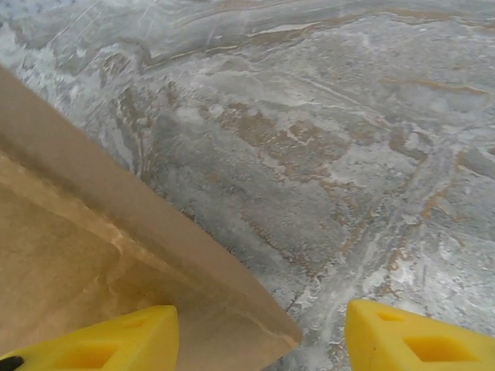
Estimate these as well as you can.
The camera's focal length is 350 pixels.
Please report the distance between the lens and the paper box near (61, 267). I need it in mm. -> 85
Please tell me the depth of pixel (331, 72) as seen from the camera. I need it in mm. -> 263
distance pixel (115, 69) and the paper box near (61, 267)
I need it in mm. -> 391
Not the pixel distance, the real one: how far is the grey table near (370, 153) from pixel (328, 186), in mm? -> 35
